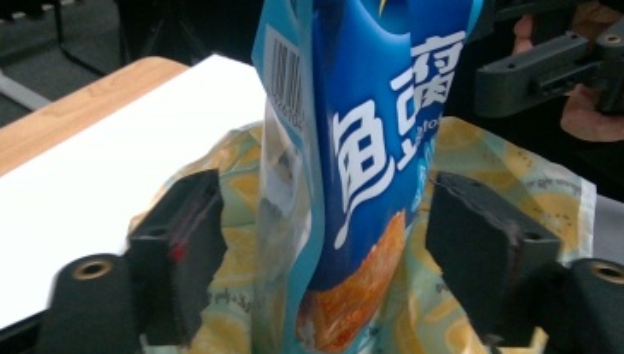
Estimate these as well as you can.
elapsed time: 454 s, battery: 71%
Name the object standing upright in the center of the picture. It is a blue snack bag with large white Chinese characters on it.
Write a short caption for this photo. Blue snack bag between gripper fingers
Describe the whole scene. A blue packaged snack stands between two dark gripper fingers, with a pale, yellow-patterned wrapper or sheet behind it. A white surface and a wooden edge are at the left, and a person's fingers are visible near dark equipment at the upper right.
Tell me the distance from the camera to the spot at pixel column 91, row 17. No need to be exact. 1883 millimetres
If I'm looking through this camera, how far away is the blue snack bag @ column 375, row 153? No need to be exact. 126 millimetres
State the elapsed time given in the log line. 454 s
